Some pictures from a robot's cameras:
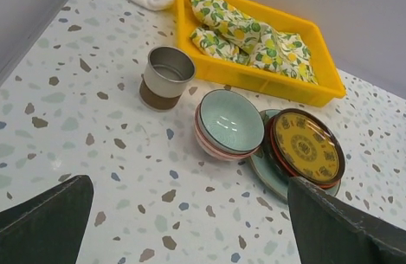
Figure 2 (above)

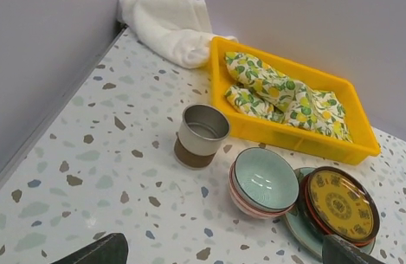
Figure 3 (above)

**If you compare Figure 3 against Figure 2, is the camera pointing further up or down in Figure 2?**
down

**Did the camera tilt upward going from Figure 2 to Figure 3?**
yes

